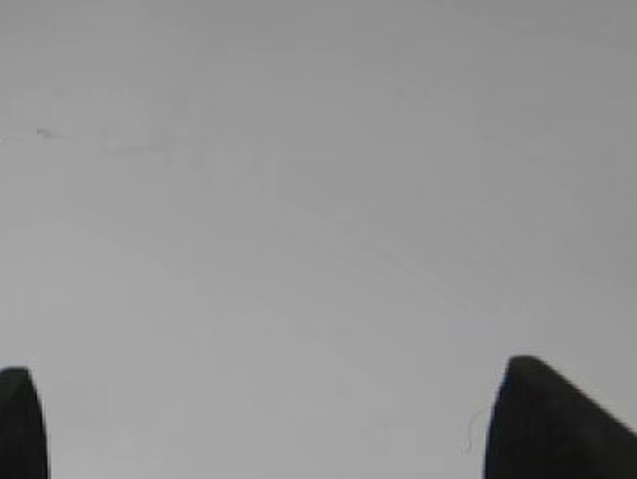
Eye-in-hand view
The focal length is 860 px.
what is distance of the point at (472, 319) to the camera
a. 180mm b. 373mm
b
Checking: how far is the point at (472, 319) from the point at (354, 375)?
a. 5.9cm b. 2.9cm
a
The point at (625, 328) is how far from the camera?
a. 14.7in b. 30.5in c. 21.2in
a
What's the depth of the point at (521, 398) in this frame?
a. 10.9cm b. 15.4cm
a
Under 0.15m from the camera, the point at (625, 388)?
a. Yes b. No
b
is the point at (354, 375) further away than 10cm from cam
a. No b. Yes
b
